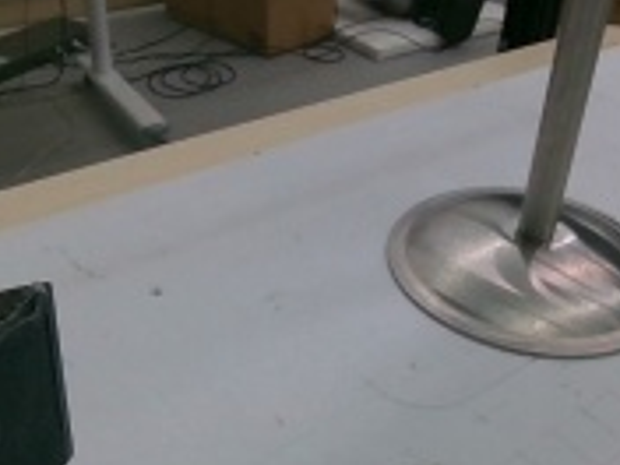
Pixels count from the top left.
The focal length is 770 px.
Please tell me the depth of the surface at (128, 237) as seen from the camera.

Roughly 41 cm.

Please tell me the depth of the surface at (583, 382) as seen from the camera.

Roughly 33 cm.

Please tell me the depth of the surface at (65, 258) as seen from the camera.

Roughly 39 cm.

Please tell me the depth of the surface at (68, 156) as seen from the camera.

Roughly 181 cm.

